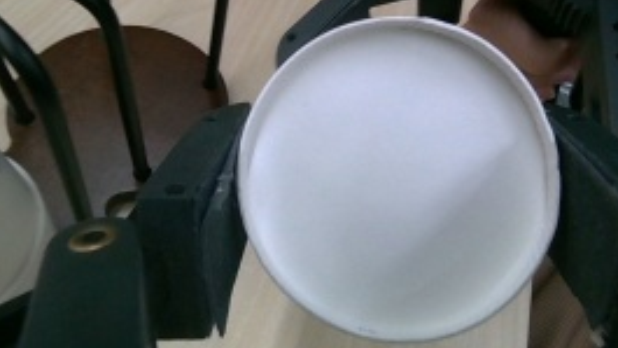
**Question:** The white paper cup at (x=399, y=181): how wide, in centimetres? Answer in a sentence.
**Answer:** The real width of the white paper cup at (x=399, y=181) is roughly 5 cm.

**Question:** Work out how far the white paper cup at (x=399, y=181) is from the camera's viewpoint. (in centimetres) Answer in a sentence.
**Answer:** The white paper cup at (x=399, y=181) sits 8 cm from the camera.

